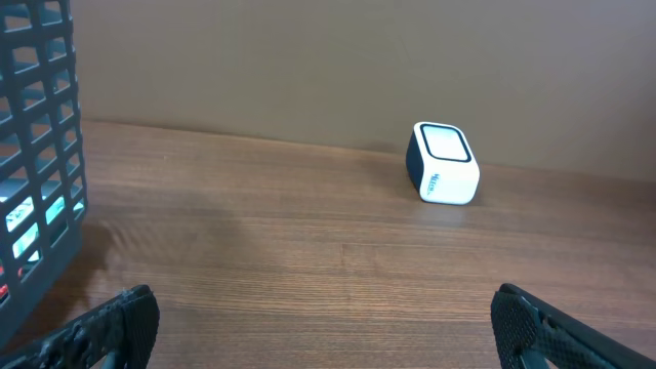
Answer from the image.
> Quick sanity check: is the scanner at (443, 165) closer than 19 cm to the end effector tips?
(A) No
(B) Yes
A
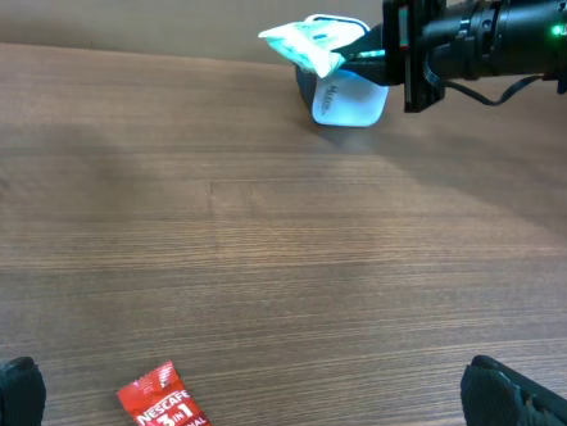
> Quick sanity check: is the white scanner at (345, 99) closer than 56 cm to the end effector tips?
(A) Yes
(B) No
A
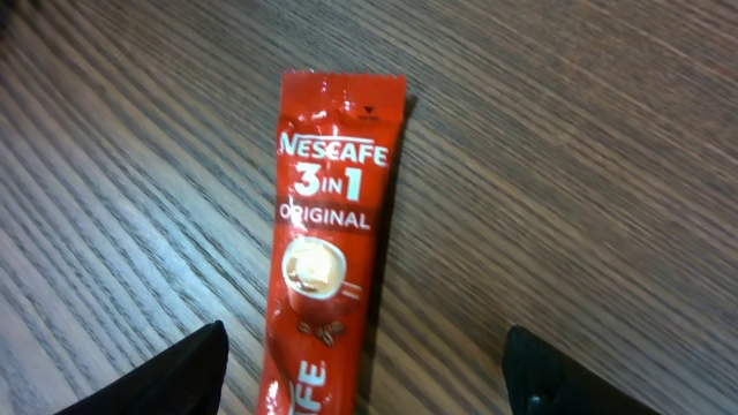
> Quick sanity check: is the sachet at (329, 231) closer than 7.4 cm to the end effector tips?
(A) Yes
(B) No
A
